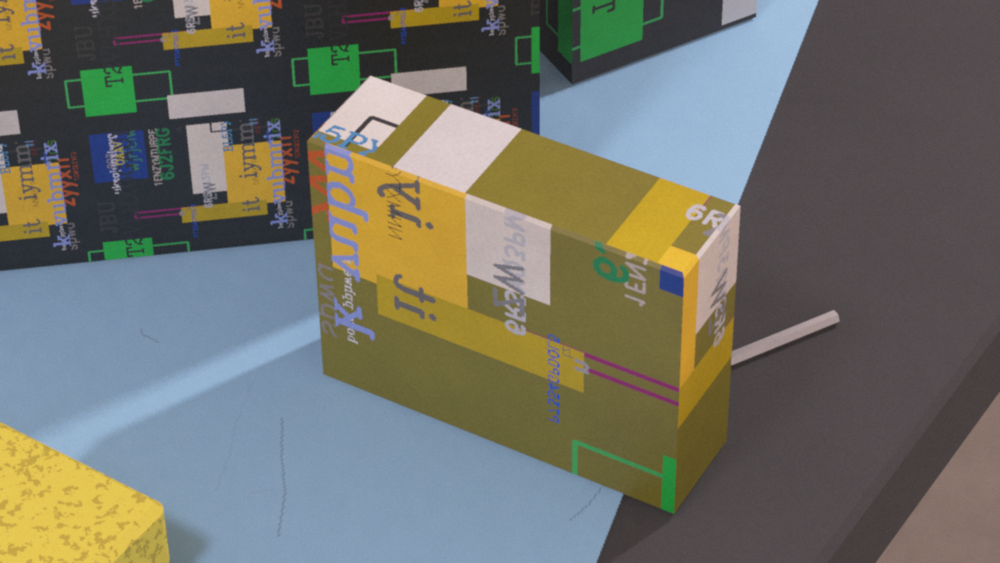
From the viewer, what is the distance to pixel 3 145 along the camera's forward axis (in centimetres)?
68.9

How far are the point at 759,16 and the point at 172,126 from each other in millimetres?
178

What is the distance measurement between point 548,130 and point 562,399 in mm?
124

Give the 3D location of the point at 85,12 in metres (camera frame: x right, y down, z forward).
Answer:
(-0.094, -0.061, 0.667)

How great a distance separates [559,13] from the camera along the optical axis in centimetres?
75.7

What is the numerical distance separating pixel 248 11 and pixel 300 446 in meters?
0.100

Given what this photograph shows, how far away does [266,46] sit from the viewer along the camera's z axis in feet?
2.233

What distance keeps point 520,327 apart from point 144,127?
11.1 cm

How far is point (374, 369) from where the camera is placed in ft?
2.215

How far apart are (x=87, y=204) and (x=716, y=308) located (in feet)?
0.539

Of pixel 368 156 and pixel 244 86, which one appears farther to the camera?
pixel 244 86

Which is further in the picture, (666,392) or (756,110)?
(756,110)

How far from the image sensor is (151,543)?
0.623m

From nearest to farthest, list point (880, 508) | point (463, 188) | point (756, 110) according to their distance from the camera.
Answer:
point (463, 188) → point (880, 508) → point (756, 110)

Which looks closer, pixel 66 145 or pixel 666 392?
pixel 666 392

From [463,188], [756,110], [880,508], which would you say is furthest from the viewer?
[756,110]

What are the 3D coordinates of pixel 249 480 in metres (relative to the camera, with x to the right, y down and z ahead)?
(-0.056, 0.045, 0.662)

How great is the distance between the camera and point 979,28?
0.784 metres

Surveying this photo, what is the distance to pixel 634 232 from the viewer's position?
61.4 cm

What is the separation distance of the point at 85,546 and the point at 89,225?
118 millimetres

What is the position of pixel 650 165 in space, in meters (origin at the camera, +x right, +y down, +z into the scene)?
(0.038, -0.029, 0.742)

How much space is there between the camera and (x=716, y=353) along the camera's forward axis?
2.102 feet

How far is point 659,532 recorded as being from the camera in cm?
65.0
